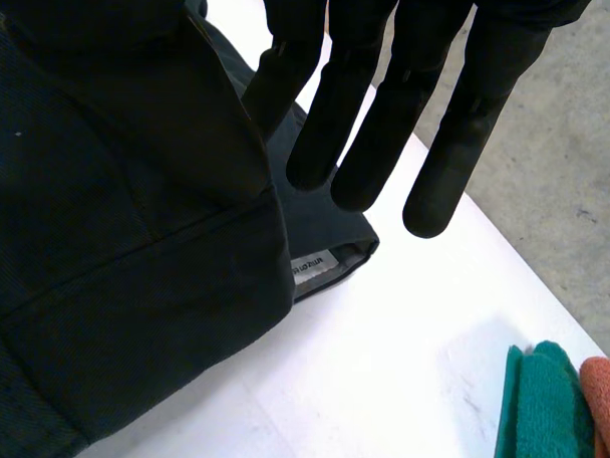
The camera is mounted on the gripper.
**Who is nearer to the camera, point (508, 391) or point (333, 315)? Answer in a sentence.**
Point (333, 315) is closer to the camera.

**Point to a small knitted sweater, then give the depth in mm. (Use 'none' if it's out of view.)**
none

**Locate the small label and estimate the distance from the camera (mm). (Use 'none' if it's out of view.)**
(312, 263), 277 mm

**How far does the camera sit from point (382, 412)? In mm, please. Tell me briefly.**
Maybe 251 mm.

